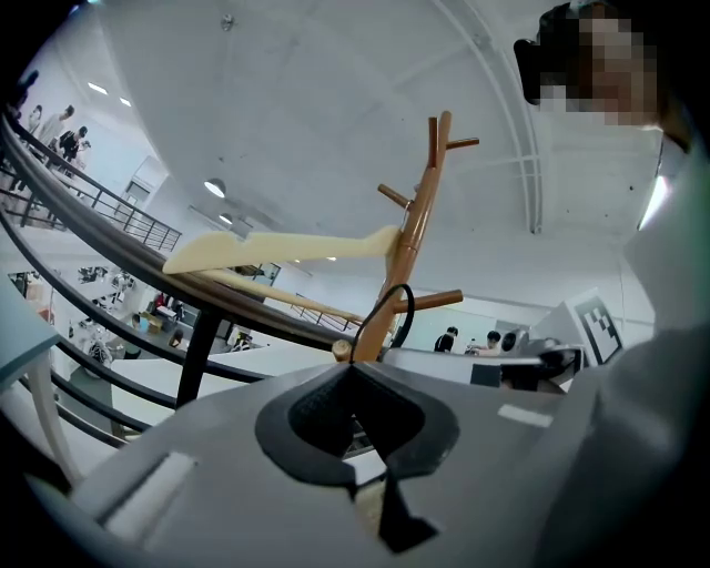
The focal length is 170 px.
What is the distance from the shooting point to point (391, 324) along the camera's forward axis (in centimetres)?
22.6

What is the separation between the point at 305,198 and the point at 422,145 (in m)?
3.114

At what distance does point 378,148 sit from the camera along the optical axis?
225.0cm

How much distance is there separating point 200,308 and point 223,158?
4923 millimetres

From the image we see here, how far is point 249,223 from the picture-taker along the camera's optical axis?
17.583 ft

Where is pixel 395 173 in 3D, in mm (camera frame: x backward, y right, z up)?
(-2604, 784, 1906)

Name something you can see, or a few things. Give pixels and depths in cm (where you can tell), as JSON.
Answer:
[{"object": "short peg", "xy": [433, 301], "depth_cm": 20.4}, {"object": "thin black umbrella strap", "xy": [411, 312]}]

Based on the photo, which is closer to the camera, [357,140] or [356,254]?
[356,254]

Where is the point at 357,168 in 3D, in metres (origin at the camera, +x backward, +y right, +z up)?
(-2.788, 0.126, 2.131)

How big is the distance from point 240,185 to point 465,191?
221.72 inches

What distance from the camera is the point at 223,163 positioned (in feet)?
10.240

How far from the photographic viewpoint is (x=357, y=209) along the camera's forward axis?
153.44 inches

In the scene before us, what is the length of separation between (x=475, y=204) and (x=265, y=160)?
4.361m

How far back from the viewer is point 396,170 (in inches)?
99.77

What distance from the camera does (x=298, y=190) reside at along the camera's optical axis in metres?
3.862

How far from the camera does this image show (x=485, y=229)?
107.04 inches

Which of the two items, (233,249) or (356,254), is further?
(356,254)

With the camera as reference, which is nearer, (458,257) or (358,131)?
(358,131)
